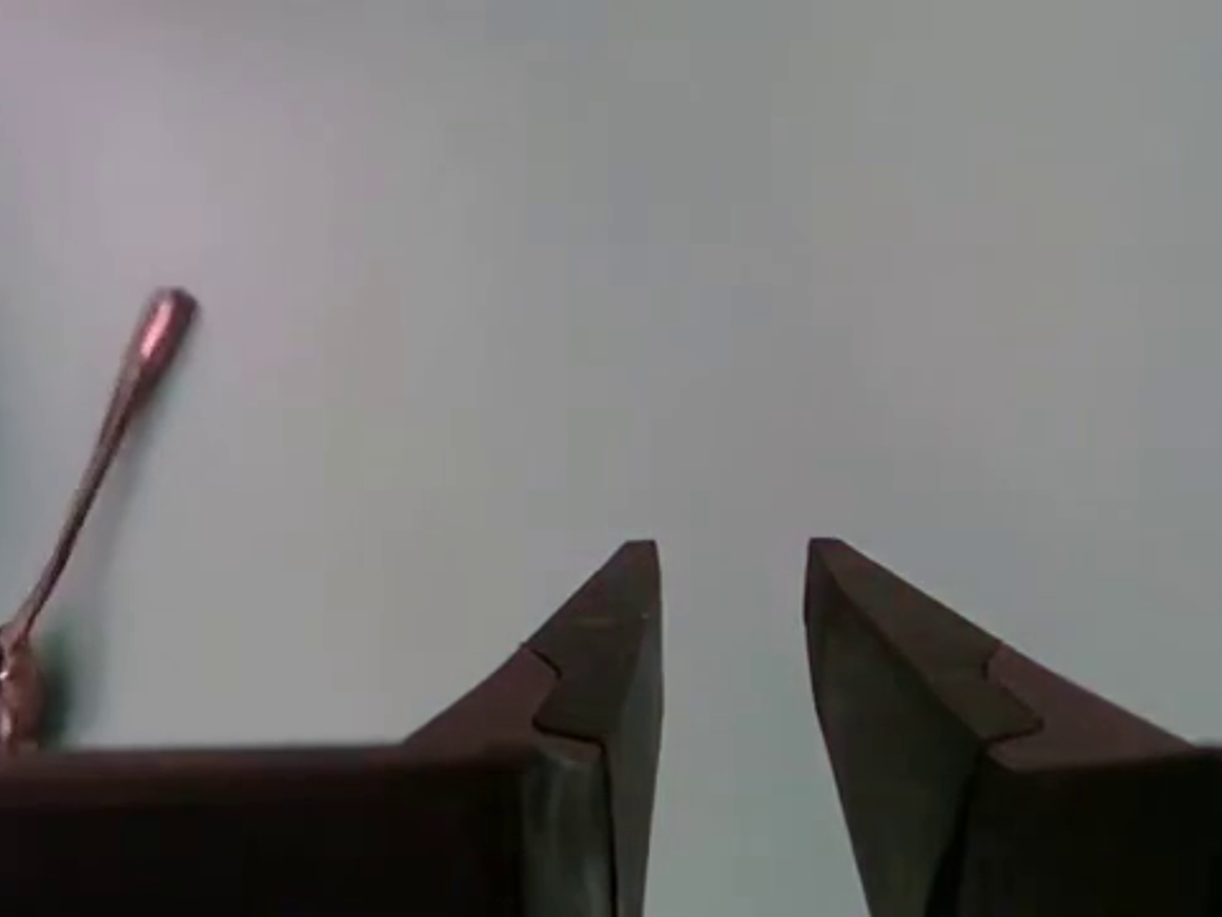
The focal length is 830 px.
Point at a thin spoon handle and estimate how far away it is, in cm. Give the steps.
Location: (171, 309)
Endpoints: (10, 631), (180, 292)
Size in the image = sqrt((180 - 10)**2 + (631 - 292)**2) = 379 px
Real size ~ 12.5 cm
Depth = focal length * real size / size in the image = 830 * 12.5 / 379 = 27.4 cm
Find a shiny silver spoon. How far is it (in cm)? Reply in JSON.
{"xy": [1, 676], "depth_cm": 26.0}
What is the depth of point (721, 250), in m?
0.21
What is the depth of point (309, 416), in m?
0.25
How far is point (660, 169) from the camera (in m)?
0.22
